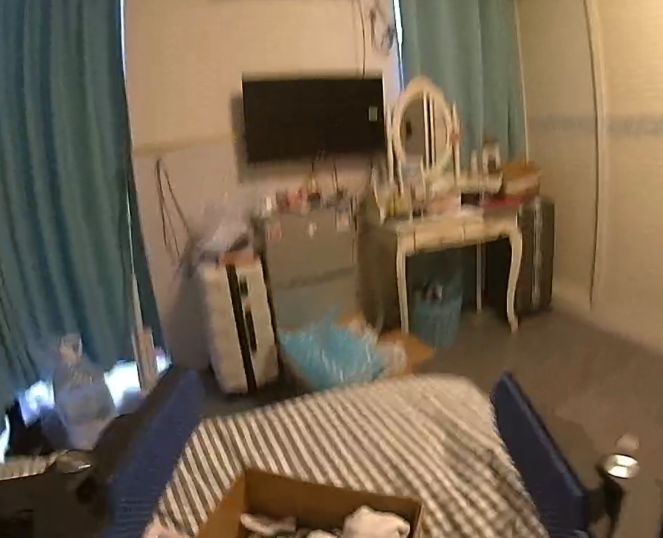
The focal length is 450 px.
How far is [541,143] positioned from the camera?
8.003ft

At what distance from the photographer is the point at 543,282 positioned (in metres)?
2.40

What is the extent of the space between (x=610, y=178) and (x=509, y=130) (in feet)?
2.42

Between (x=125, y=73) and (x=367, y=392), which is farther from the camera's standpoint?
(x=125, y=73)

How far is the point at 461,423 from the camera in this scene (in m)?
0.67

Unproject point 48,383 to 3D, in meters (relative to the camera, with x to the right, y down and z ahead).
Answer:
(-1.435, 0.589, 1.907)

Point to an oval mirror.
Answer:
(425,125)

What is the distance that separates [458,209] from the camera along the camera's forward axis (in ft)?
7.21

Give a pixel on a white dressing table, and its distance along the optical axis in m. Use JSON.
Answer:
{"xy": [459, 235], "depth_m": 2.118}

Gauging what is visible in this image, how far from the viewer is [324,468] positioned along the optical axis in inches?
24.54

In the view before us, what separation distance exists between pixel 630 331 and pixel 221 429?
2.21 meters

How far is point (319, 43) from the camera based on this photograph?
6.841 feet

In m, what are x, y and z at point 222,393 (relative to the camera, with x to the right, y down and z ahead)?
(-0.507, 0.576, 1.991)

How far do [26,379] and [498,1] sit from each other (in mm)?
3450

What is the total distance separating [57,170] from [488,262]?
236.3 centimetres

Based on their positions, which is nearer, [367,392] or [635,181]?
[367,392]

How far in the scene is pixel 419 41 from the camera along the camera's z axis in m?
2.21

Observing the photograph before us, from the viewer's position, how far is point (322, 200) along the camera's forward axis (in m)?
2.04

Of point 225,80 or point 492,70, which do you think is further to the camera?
point 492,70

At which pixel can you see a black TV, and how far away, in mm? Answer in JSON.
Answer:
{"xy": [313, 119], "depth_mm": 2109}
